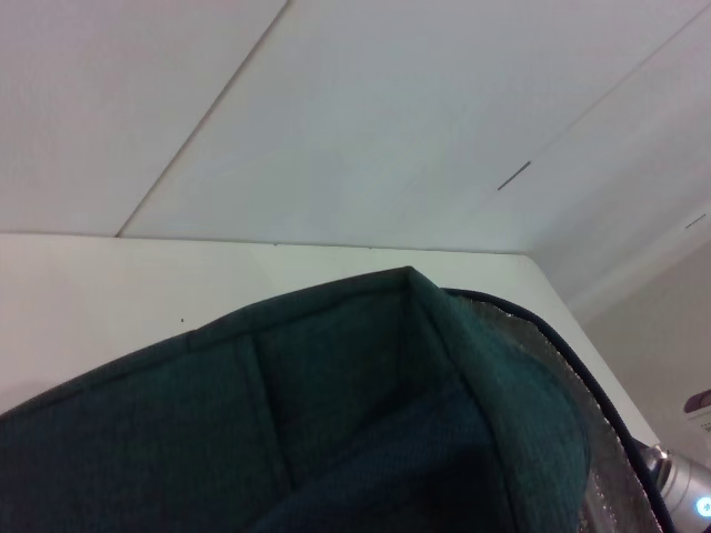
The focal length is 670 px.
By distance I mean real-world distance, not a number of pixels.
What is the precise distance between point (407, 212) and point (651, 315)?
1.03m

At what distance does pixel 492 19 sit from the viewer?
0.44m

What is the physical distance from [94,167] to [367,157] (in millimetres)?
202

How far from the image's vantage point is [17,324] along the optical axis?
0.36m

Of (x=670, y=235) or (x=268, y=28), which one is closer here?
(x=268, y=28)

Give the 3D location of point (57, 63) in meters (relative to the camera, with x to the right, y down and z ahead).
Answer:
(-0.135, -0.095, 0.316)

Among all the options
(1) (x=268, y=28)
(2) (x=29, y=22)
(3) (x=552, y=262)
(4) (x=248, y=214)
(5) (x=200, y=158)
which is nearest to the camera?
(2) (x=29, y=22)

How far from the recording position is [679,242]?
127.0cm

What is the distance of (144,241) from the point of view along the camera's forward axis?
463 millimetres

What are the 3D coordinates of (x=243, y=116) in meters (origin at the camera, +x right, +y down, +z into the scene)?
(-0.063, -0.092, 0.406)

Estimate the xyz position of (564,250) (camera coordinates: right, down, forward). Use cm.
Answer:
(31.3, -2.8, 98.4)

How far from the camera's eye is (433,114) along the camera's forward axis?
0.50 meters

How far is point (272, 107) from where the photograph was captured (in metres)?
0.41

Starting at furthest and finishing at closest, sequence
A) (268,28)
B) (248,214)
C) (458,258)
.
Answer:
1. (458,258)
2. (248,214)
3. (268,28)

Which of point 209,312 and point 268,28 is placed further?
point 209,312

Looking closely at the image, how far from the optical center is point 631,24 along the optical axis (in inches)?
20.54

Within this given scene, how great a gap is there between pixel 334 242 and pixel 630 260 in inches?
31.49

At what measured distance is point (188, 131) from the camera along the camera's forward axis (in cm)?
39.6

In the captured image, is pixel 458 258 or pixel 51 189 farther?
pixel 458 258

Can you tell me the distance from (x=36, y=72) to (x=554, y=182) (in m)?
0.56

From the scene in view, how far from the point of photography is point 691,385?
4.645 ft

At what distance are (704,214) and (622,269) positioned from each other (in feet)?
0.54

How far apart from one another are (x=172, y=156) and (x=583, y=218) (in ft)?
2.09
